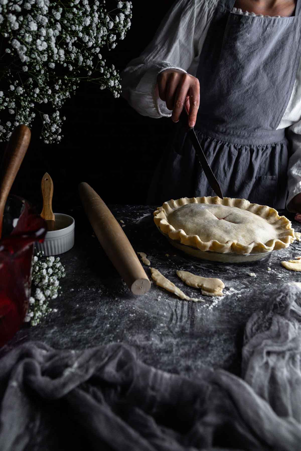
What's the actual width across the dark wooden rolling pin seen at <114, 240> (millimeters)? Looks like 41 mm.
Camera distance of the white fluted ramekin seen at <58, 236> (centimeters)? 79.8 cm from the camera.
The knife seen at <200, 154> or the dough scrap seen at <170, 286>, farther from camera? The more distant is the knife.
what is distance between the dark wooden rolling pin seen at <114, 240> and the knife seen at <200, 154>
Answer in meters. Close to 0.309 m.
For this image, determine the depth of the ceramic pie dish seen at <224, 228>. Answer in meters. 0.848 m from the camera.
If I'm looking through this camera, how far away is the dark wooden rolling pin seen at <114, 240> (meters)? Maybe 0.761 m.
